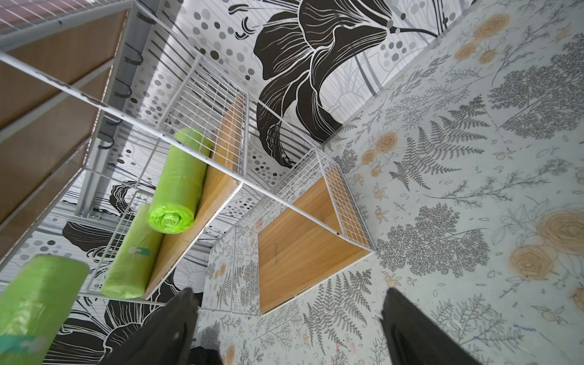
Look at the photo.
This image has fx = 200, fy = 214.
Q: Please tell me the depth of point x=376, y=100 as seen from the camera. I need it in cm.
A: The distance from the camera to point x=376, y=100 is 43.8 cm.
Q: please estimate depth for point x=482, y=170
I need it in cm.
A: From where the picture was taken, point x=482, y=170 is about 25.7 cm away.
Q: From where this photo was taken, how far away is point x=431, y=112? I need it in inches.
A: The distance between the lens and point x=431, y=112 is 13.2 in.
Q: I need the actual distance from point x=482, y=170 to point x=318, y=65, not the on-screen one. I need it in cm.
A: As the crow flies, point x=482, y=170 to point x=318, y=65 is 33.1 cm.
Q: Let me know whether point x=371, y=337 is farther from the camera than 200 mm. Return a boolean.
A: true
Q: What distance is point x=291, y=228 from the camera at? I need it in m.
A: Along the camera's viewing axis, point x=291, y=228 is 0.474 m out.
